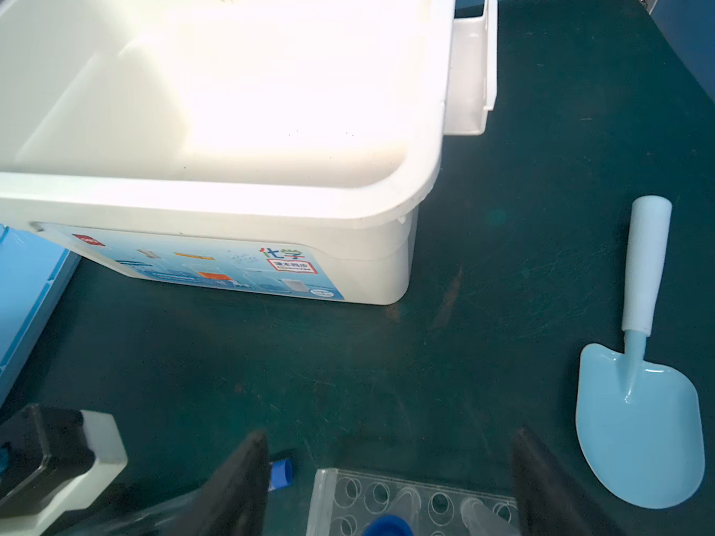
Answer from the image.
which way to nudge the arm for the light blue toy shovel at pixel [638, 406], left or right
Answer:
Right, that's it.
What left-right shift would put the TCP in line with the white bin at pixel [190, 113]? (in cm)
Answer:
About 20.9 centimetres left.
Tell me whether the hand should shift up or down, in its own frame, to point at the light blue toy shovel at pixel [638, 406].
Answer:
Shift down.
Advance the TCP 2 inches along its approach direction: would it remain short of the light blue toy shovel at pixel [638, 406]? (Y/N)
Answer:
Y
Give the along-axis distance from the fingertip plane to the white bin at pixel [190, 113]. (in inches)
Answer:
13.9 inches more.
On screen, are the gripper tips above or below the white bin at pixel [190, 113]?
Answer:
In the photo, the gripper tips are below the white bin at pixel [190, 113].
